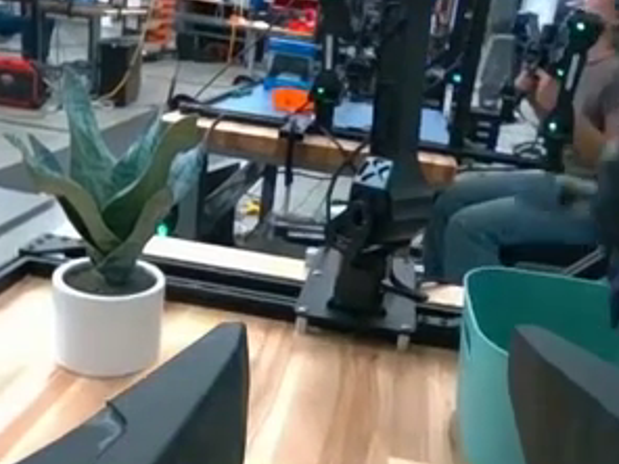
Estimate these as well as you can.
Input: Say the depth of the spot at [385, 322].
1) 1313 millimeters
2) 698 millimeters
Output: 2)
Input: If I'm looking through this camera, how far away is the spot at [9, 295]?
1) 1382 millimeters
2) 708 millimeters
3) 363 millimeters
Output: 2)
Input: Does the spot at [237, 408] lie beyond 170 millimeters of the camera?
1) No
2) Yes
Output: 1)
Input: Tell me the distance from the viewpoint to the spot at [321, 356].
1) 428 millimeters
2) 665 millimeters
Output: 2)
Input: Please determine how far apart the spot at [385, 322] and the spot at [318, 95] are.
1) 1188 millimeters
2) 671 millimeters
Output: 1)
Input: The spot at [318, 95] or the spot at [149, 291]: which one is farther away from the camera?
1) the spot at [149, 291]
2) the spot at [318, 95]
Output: 2)
